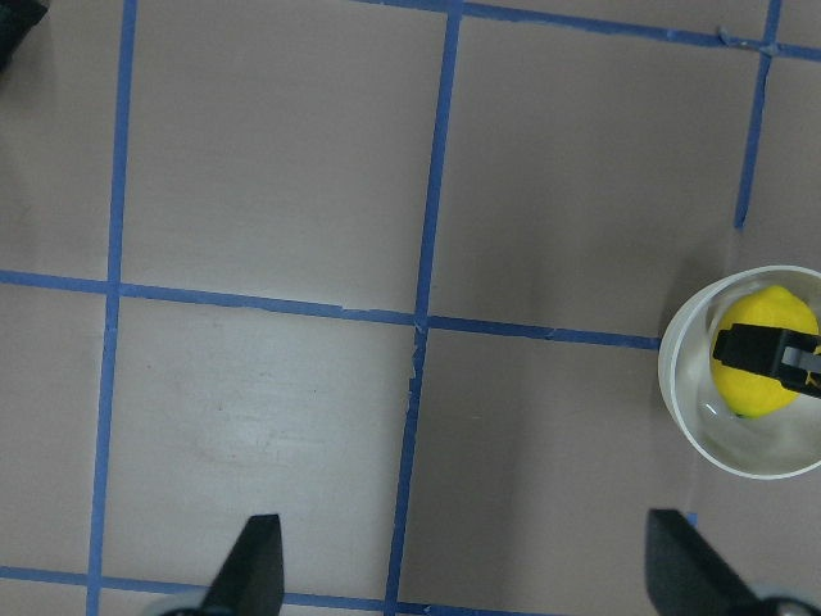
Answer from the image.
how much further forward from the jaw tips to the bowl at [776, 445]
In metres, please.
Answer: Around 0.281 meters.
To get my fingers lined up with the bowl, which way and how far do I move sideways? In metres, please.
Answer: 0.258 meters to the right.
